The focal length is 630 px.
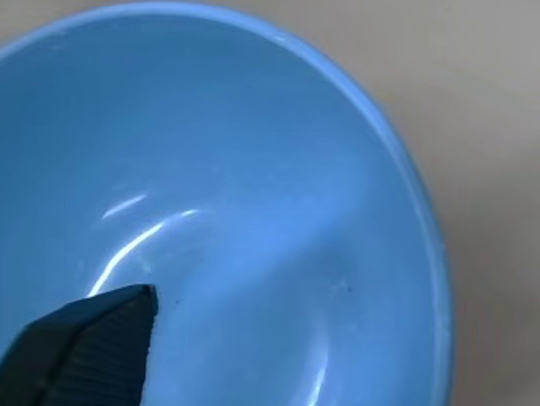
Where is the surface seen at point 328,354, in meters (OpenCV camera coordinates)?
(0.015, 0.039, 0.157)

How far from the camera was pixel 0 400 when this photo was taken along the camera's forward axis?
6.6 cm

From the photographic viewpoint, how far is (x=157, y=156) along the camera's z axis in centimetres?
16.0

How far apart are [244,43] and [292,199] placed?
0.04 metres

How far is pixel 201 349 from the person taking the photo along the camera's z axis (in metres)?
0.17

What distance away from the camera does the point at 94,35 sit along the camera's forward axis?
0.443 feet

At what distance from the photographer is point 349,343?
0.15 m

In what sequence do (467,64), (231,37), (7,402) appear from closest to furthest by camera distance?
(7,402) → (231,37) → (467,64)

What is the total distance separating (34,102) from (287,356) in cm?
8.7

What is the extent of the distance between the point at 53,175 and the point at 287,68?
0.07m

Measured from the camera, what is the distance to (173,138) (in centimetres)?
15.6

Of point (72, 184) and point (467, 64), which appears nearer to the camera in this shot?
point (72, 184)

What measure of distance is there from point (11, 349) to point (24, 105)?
0.08m

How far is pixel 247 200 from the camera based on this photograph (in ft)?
0.54

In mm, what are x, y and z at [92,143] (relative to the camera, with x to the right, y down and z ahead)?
(-43, -14, 155)

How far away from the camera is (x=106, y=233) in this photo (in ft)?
0.55

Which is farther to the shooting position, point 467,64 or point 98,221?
point 467,64

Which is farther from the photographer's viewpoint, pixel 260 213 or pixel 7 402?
pixel 260 213

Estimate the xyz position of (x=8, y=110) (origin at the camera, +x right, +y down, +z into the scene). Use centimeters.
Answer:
(-5.6, -2.0, 13.8)

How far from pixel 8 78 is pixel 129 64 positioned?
0.081ft

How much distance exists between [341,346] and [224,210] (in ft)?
0.16

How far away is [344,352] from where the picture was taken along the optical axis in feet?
0.50

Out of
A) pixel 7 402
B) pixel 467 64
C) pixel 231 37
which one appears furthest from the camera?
pixel 467 64
